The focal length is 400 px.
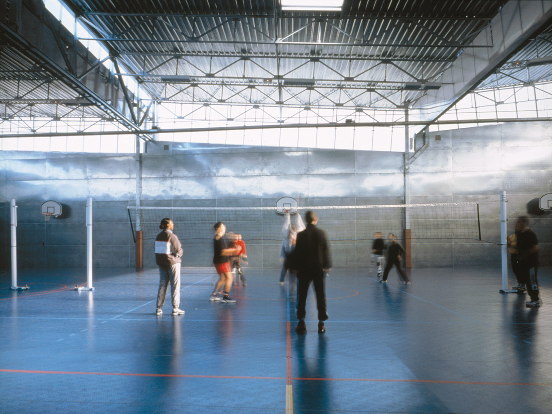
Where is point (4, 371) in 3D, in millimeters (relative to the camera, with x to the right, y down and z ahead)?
(-2956, 1788, 4335)

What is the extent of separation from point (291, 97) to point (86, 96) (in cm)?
808

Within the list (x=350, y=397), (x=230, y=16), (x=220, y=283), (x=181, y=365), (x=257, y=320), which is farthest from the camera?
(x=230, y=16)

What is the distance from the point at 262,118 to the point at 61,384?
1659 centimetres

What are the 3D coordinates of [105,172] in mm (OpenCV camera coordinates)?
(-8544, -1733, 19962)

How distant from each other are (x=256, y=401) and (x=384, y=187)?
16.5 metres

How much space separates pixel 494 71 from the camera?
11.3 m

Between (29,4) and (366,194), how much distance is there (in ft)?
47.6

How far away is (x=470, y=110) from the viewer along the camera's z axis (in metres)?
18.8

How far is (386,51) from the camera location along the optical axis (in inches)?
544

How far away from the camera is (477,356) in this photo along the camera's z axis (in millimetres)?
4790

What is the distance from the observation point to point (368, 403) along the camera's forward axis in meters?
3.49

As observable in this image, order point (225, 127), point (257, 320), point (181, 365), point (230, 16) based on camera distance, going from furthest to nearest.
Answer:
point (225, 127) → point (230, 16) → point (257, 320) → point (181, 365)

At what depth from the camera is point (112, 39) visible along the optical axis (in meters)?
11.5

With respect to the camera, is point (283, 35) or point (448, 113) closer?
point (283, 35)

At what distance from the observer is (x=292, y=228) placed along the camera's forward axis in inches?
386

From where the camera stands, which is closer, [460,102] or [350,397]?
[350,397]

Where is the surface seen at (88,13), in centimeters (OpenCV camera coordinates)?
(-524, -542, 1114)

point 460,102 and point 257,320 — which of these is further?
point 460,102

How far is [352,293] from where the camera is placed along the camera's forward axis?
10178mm

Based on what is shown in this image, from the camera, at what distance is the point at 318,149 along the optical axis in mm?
19154

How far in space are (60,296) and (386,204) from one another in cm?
1392

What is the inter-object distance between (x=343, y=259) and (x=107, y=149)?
42.5 ft
